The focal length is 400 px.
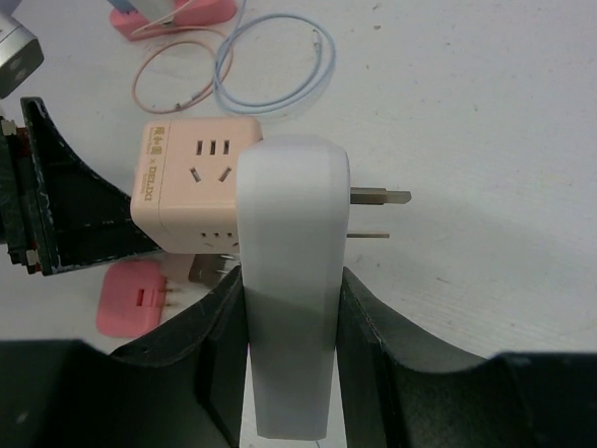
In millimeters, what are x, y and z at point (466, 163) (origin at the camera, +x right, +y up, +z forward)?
(132, 48, 313)

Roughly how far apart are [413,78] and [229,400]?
0.331 meters

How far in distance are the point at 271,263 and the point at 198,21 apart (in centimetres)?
42.7

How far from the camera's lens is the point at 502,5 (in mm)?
355

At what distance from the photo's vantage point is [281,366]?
0.457 feet

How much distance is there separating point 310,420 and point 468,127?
0.263m

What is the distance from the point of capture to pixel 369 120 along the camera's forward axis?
1.154ft

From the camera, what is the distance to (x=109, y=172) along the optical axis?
42.0 centimetres

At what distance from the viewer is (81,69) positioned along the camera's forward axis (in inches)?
19.60

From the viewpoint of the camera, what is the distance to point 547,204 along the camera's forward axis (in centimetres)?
28.4

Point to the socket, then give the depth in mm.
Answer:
[192, 186], 176 mm

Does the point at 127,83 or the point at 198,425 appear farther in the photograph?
the point at 127,83

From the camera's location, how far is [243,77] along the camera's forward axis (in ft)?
1.357

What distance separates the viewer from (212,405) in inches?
3.05

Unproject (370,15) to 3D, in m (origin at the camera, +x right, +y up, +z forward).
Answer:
(0.071, 0.206, 0.395)

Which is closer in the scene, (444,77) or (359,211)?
(359,211)

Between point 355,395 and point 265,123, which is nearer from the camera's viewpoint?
point 355,395

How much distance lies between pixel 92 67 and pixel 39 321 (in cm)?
31.1
